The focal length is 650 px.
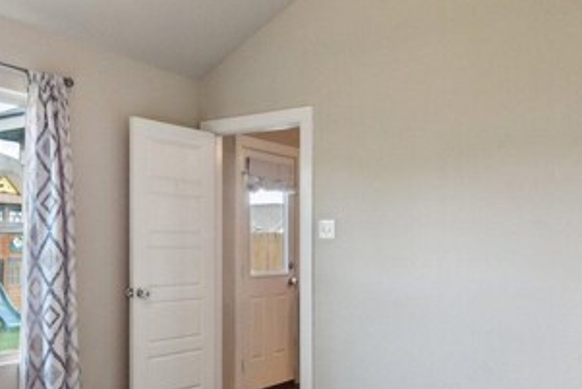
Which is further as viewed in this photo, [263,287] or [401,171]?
[263,287]

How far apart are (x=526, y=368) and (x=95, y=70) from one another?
3004 millimetres

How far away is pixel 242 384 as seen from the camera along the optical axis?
5023mm

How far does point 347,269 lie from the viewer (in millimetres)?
3978

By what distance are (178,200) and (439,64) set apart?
6.07 feet

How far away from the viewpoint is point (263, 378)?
5.30 metres

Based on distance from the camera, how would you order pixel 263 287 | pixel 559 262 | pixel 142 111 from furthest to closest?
pixel 263 287 → pixel 142 111 → pixel 559 262

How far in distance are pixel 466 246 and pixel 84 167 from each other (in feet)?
7.43

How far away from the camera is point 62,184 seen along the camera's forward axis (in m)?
3.55

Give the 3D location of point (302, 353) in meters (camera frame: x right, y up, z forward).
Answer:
(0.07, -1.02, 4.08)

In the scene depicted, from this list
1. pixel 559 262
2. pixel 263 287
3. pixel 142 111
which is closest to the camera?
pixel 559 262

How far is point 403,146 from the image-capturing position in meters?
3.85

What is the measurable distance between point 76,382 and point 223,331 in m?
1.59

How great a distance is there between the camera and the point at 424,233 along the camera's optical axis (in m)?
3.74

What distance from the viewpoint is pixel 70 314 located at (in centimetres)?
351

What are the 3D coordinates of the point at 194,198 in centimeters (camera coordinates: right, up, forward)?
(-68, -3, 445)

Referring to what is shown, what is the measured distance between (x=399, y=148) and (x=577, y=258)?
3.74ft

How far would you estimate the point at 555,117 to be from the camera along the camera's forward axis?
3416mm

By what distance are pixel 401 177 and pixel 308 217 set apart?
0.66 metres

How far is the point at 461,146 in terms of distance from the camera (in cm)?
367

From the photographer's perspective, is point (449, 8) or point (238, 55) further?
point (238, 55)

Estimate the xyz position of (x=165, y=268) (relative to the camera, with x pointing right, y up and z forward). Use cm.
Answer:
(-83, -49, 419)

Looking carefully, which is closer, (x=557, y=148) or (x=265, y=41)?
(x=557, y=148)
